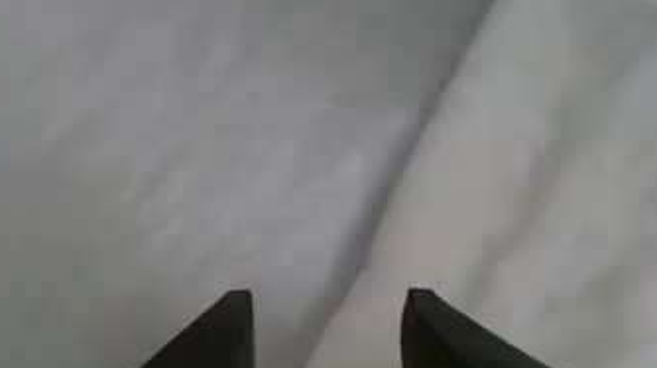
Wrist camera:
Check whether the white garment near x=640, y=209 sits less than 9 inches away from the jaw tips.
yes
